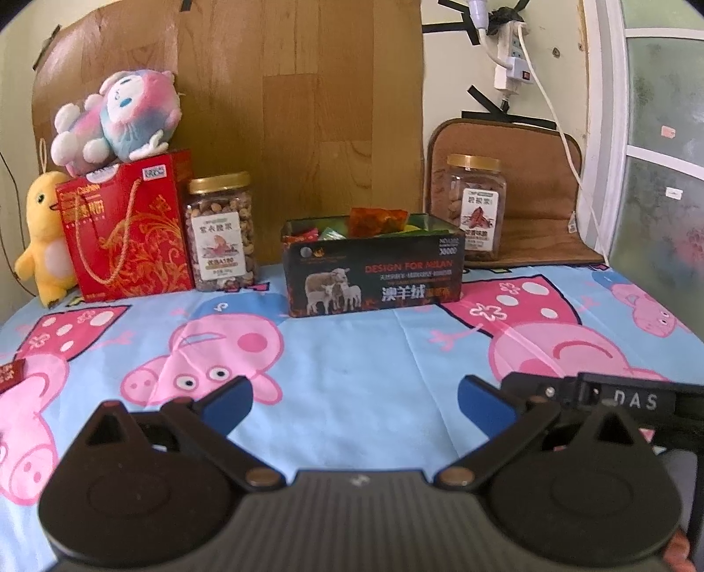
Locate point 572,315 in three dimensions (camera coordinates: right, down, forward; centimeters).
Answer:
(25.2, 1.5, 33.3)

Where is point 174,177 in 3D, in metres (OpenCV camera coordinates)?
(-0.229, -0.154, 0.337)

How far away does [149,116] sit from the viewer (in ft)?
1.006

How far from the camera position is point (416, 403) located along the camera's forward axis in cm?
23.4

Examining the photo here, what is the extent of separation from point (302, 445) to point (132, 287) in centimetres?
36.1

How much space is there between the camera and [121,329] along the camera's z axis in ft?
1.021

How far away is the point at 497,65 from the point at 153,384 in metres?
0.656

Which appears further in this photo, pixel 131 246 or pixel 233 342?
pixel 131 246

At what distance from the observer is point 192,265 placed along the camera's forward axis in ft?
1.294

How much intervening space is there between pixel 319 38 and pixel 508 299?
1.536 feet

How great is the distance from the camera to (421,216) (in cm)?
44.2

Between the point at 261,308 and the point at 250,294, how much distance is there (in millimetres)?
41

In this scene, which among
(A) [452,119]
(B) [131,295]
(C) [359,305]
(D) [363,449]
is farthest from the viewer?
(A) [452,119]

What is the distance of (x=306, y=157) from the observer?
0.479m

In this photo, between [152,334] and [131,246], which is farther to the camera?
[131,246]

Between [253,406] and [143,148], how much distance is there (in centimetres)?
34.9

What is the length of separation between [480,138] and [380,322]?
1.271ft

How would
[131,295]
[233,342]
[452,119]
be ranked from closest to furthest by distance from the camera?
[233,342], [131,295], [452,119]

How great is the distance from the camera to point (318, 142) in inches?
18.53

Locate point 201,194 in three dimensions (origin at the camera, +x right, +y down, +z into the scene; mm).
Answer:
(-198, -135, 361)

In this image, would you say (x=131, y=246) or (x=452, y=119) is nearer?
(x=131, y=246)

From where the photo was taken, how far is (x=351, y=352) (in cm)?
28.9

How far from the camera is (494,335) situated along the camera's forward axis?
1.000 feet
